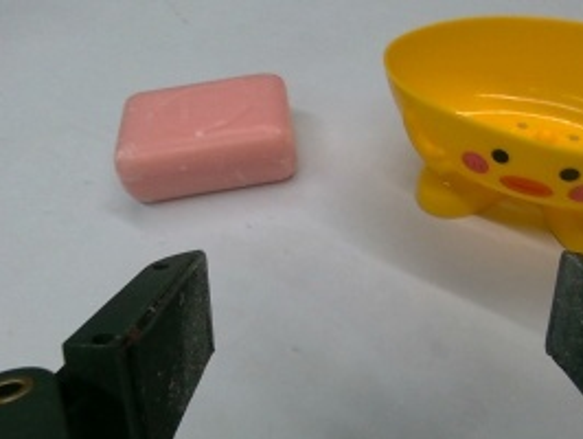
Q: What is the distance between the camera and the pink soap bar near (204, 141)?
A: Maybe 20.0 cm.
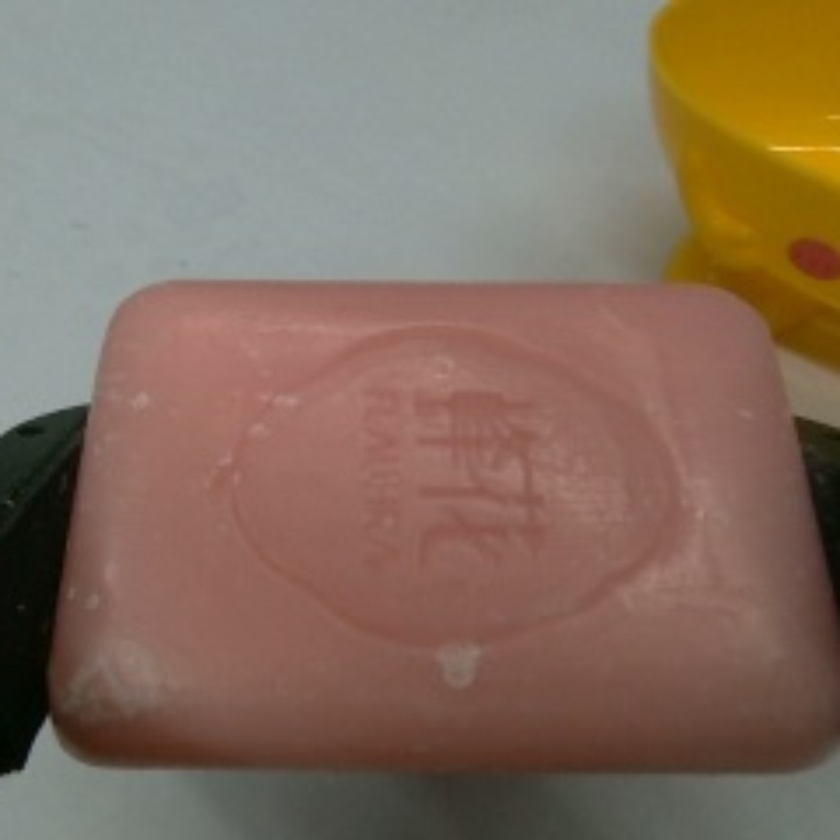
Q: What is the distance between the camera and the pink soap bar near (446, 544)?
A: Maybe 7.2 cm.
